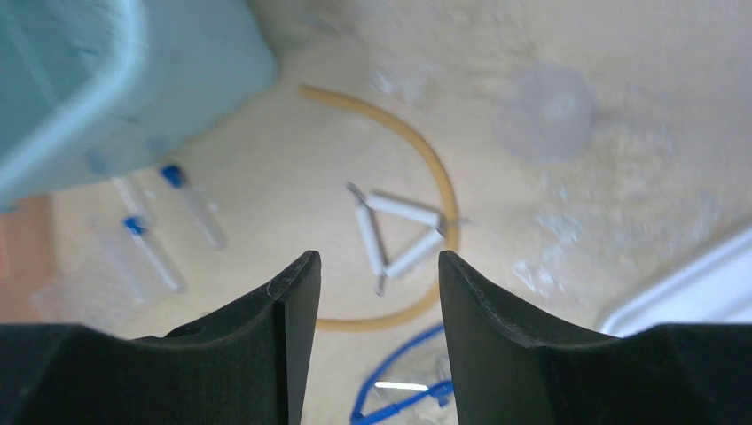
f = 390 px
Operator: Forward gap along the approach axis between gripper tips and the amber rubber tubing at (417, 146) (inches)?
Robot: 5 in
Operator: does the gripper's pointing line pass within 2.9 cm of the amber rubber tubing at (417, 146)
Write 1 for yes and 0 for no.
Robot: 0
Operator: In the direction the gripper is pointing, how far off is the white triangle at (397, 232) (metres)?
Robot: 0.09 m
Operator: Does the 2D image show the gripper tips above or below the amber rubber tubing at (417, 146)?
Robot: below
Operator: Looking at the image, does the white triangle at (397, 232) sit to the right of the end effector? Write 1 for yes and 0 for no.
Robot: 1
